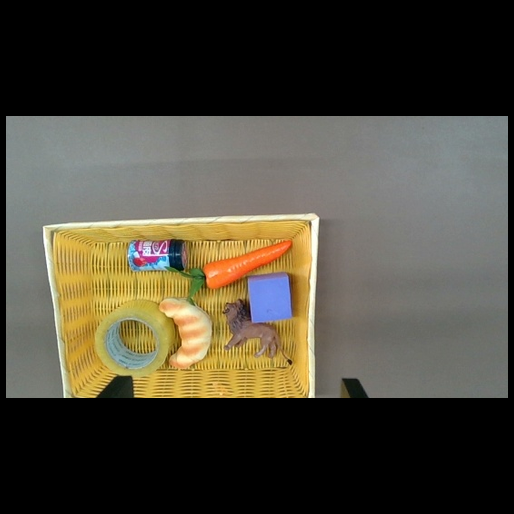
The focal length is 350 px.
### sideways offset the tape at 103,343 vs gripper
230 millimetres to the left

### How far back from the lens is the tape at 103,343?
Roughly 534 millimetres

